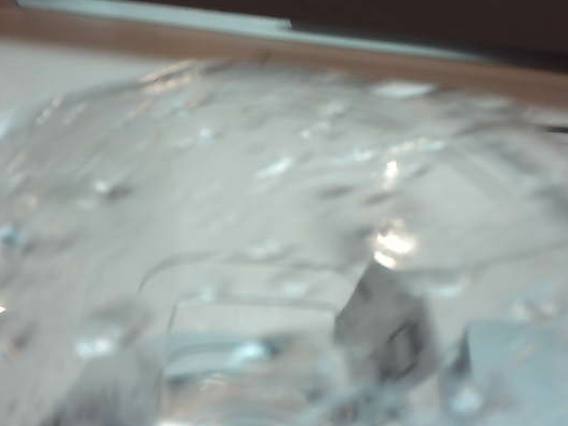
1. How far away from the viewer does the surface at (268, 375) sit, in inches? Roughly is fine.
8
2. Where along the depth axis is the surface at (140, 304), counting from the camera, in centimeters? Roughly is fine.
23
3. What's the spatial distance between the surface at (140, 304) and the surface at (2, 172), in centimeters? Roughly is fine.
15
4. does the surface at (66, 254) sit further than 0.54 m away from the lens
No.
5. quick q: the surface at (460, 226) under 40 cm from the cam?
Yes.
